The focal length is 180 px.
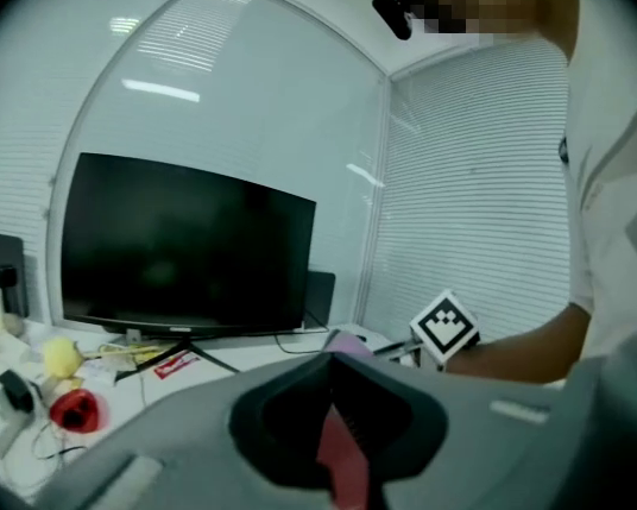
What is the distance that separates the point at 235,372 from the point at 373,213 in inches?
36.62

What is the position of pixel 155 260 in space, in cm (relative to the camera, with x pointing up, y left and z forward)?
(-0.8, 36.0, 31.8)

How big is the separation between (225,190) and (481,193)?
899 mm

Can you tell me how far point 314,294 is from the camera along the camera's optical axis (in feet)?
2.402

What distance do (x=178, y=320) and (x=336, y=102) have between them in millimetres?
1087

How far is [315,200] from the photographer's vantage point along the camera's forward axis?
29.86 inches

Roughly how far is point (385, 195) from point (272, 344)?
909mm

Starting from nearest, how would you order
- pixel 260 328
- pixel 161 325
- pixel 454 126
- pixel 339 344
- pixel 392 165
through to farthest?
pixel 339 344, pixel 161 325, pixel 260 328, pixel 454 126, pixel 392 165

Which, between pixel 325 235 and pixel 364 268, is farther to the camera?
pixel 364 268

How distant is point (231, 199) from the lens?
401mm

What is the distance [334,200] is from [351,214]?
12.1 cm

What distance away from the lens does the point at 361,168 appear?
2.924ft

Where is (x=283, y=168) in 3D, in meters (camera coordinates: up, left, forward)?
(0.338, 0.136, 0.659)

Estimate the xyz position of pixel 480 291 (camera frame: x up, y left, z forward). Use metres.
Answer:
(-0.131, -0.611, 0.526)

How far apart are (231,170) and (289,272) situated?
1.327 ft

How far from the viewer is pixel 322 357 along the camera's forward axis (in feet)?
0.314

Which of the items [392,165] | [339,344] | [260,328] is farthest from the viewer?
[392,165]

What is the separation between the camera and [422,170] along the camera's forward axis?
77.4cm

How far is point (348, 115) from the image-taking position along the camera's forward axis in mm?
806

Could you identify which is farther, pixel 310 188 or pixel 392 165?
pixel 392 165

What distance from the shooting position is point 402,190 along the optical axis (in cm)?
85.6

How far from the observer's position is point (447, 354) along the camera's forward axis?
0.159 metres

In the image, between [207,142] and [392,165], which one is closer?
[207,142]
